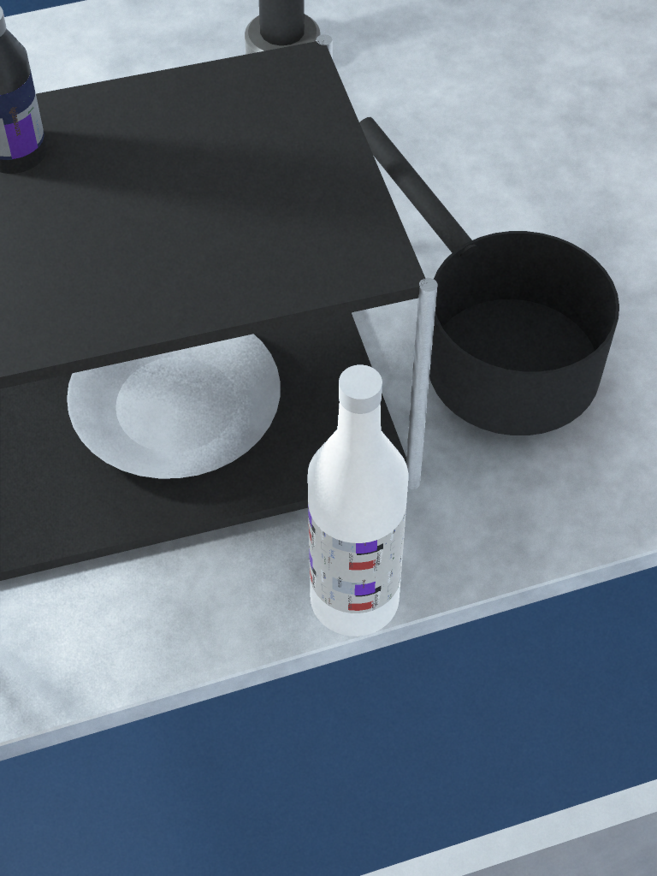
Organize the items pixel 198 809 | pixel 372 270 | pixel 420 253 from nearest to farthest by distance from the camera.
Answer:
pixel 372 270
pixel 420 253
pixel 198 809

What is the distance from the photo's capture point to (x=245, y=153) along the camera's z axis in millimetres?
1202

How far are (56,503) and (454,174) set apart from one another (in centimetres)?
56.1

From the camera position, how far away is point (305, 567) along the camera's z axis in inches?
50.75

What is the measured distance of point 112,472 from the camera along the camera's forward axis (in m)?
1.33

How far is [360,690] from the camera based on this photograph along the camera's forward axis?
202.4cm

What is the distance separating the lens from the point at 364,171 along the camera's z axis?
119.0 cm

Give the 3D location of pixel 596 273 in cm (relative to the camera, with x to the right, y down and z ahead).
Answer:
(24.7, -15.2, 137.1)

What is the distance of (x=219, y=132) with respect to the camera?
1216mm

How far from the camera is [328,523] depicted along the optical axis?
1.12 metres

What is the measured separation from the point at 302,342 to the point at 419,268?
0.30 meters

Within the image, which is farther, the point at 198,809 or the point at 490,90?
the point at 198,809

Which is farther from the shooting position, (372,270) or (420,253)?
(420,253)

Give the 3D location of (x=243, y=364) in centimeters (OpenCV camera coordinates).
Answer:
(-7.9, -6.8, 138.7)

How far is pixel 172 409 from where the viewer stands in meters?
1.37

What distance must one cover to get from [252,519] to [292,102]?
362mm

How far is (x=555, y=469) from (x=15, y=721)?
1.710 feet
